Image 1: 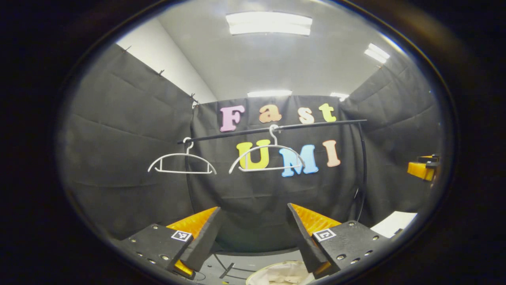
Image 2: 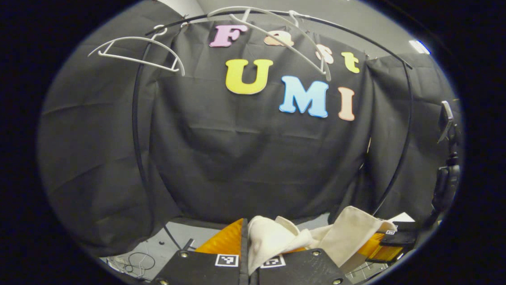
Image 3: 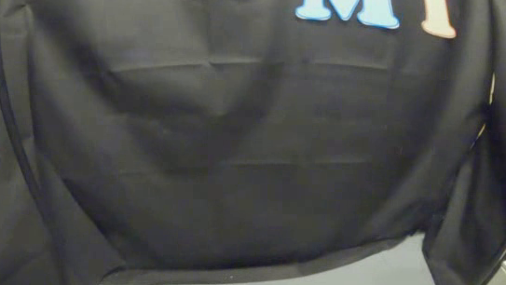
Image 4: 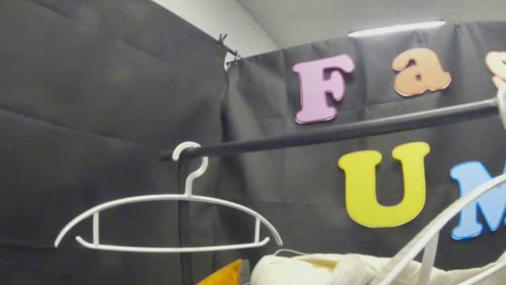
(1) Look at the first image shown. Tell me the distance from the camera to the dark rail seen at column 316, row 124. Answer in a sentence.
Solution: The camera is 50.1 cm from the dark rail seen at column 316, row 124.
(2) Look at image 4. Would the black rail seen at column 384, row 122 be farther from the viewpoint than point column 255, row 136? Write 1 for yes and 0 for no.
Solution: 0
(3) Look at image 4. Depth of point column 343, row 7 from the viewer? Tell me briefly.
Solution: Depth: 229.8 cm.
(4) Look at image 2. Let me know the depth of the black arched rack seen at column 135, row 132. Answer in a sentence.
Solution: It's about 34.9 cm away.
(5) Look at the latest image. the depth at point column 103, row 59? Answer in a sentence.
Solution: That's 79.2 cm.
